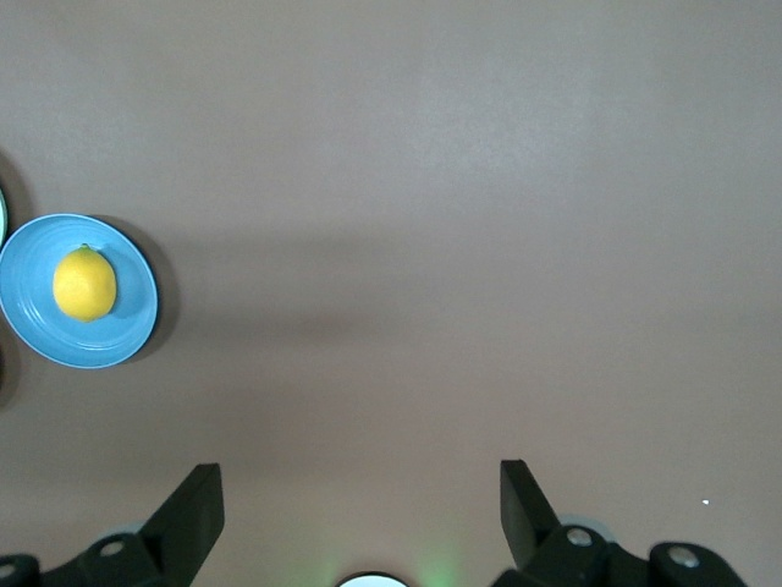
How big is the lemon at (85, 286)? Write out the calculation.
True size ≈ 7.5 cm
Opposite edges: (61, 262), (109, 310)
Apparent size = √((109 − 61)² + (310 − 262)²) = 68 px
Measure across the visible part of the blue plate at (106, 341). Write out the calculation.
True size ≈ 19.6 cm
Opposite edges: (78, 215), (78, 367)
Apparent size = 367 − 215 = 152 px
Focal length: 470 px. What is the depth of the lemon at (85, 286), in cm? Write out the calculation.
Distance from the camera = focal length × true size / apparent size = 470 × 7.5 / 68 = 51.8 cm
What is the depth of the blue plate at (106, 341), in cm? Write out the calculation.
Distance from the camera = focal length × true size / apparent size = 470 × 19.6 / 152 = 60.6 cm
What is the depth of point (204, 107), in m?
0.553
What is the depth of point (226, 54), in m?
0.539
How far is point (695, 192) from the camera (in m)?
0.571
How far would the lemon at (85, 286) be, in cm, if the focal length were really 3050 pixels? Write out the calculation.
Distance from the camera = focal length × true size / apparent size = 3050 × 7.5 / 68 = 336.4 cm
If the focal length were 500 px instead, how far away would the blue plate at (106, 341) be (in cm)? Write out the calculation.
Distance from the camera = focal length × true size / apparent size = 500 × 19.6 / 152 = 64.5 cm
